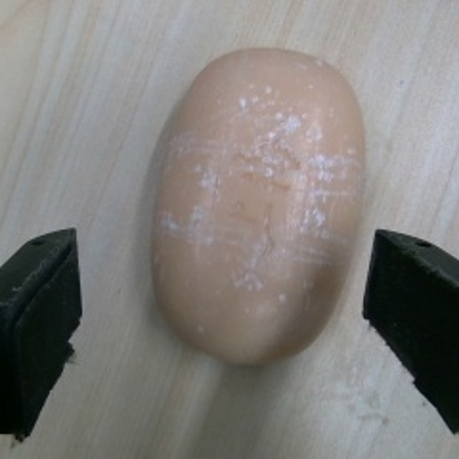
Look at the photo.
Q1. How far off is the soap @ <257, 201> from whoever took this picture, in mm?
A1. 110 mm.

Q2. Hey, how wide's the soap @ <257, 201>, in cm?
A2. 5.7 cm.

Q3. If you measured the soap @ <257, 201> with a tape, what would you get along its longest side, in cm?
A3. 8.9 cm.

